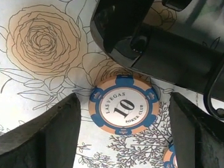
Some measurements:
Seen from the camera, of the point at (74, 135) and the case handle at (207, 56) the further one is the point at (74, 135).
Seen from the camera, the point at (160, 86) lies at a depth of 147 mm.
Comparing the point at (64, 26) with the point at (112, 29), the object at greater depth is the point at (64, 26).
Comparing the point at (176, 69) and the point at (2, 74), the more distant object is the point at (2, 74).
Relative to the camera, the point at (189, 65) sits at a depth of 114 mm.
